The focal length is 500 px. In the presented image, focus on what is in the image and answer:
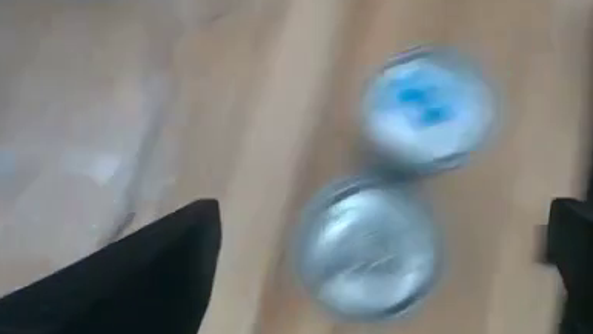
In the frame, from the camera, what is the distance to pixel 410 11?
34.0 centimetres

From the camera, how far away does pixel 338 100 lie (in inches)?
13.15

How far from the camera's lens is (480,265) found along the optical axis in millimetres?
322

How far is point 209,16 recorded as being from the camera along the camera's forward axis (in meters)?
0.341

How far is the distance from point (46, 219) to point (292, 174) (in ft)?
0.514

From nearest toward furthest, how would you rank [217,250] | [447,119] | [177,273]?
[177,273]
[217,250]
[447,119]

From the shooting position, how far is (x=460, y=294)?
32.0 centimetres

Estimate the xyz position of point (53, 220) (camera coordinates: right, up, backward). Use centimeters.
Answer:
(-15.2, -3.3, -32.8)

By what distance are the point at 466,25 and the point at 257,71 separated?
0.493 ft

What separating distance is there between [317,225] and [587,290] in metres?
0.123

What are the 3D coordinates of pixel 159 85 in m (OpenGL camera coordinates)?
(-0.090, 0.054, -0.336)

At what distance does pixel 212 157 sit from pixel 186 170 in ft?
0.060

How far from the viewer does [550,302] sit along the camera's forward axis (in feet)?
1.045

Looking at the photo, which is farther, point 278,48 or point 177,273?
point 278,48

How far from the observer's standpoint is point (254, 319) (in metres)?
0.321

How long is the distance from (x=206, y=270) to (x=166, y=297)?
0.017 metres

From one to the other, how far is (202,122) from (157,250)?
256 millimetres

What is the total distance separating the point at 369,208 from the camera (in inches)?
7.96

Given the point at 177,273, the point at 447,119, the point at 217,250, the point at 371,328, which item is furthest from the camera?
the point at 371,328

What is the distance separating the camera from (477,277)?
0.321m

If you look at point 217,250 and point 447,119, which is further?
point 447,119

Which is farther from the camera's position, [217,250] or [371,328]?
[371,328]

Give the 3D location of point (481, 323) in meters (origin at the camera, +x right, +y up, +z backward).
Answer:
(0.120, -0.101, -0.318)
